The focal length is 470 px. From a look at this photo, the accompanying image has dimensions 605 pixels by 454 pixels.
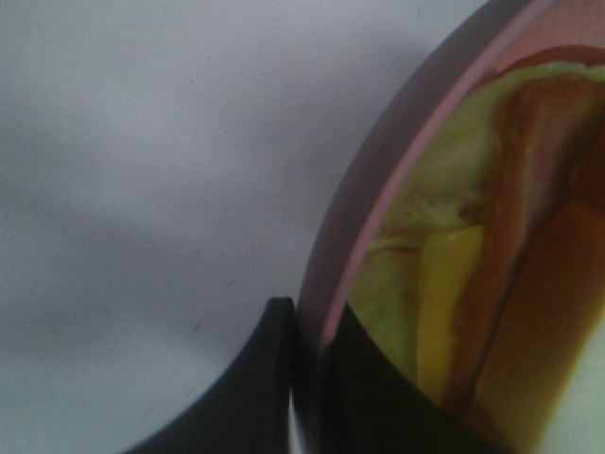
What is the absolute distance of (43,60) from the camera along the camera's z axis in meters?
0.178

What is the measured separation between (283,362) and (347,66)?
18.0 centimetres

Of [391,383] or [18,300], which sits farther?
[18,300]

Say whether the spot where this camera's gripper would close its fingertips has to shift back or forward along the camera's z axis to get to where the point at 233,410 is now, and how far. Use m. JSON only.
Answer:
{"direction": "back", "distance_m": 0.050}

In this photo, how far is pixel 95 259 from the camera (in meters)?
0.218

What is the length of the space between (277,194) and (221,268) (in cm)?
4.9

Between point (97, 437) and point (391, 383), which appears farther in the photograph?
point (97, 437)

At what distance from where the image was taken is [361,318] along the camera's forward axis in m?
0.114

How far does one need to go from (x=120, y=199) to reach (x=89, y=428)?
13.2 centimetres

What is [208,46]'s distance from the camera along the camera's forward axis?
0.202 m

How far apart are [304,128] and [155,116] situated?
7.3 cm

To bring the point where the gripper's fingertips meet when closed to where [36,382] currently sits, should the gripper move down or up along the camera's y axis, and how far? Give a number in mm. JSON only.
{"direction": "down", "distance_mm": 52}

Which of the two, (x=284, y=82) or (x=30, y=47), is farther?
(x=284, y=82)

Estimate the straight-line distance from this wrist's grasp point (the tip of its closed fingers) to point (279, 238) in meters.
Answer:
0.141

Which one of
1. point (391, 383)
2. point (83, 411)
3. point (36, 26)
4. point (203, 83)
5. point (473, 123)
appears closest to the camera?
point (391, 383)

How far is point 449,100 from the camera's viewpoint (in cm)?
7.6

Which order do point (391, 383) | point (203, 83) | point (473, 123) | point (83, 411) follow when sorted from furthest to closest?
point (83, 411) > point (203, 83) > point (473, 123) > point (391, 383)

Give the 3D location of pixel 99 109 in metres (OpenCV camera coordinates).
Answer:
(-0.082, -0.041, 0.193)

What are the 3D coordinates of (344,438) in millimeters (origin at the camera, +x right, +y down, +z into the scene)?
(6, 33, 69)

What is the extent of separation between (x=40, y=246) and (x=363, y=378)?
175 millimetres

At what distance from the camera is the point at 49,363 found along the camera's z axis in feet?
0.747

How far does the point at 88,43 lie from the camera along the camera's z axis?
0.183 meters

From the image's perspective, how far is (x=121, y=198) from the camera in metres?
0.212

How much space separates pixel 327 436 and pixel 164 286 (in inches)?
6.53

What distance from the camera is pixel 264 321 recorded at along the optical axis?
10.1 cm

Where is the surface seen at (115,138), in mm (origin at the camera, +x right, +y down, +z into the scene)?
(-79, -30, 201)

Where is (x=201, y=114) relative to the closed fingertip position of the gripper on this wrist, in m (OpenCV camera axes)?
(-0.045, -0.073, 0.092)
